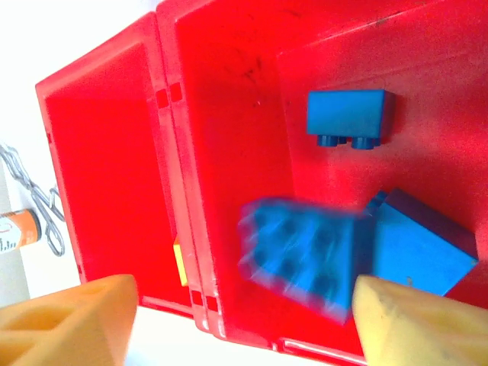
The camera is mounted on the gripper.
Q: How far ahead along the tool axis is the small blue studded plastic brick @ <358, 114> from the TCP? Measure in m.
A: The small blue studded plastic brick @ <358, 114>: 0.060 m.
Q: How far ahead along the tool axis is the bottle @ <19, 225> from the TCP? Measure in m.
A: The bottle @ <19, 225>: 0.268 m.
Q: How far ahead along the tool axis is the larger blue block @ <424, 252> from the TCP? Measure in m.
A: The larger blue block @ <424, 252>: 0.026 m.
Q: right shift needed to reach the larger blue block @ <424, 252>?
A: yep
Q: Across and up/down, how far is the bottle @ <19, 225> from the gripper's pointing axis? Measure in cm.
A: Aligning the claw with the bottle @ <19, 225> in the end effector's frame takes 31.2 cm left and 16.4 cm down.
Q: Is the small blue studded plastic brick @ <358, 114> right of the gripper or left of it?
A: The answer is right.
